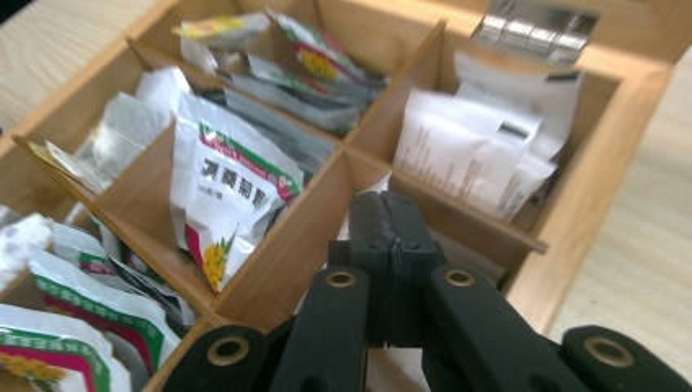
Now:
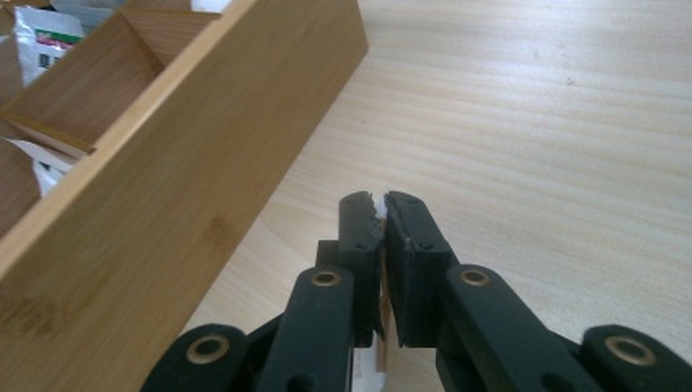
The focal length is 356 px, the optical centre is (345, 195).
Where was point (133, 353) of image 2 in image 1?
out of view
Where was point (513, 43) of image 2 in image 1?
out of view
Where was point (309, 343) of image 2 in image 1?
on the gripper
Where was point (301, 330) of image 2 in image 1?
on the gripper
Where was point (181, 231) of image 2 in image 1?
out of view
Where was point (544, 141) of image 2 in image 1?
out of view
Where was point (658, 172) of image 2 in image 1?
out of view
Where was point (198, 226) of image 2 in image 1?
out of view
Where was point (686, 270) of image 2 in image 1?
out of view
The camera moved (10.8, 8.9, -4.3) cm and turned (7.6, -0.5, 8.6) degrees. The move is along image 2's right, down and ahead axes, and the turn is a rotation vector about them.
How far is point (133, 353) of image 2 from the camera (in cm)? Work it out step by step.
Same point in image 1: out of view, so can't triangulate
Depth by eye ≈ 13.6 cm
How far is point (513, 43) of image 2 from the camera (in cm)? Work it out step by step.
Same point in image 1: out of view, so can't triangulate
Depth by eye ≈ 19.4 cm
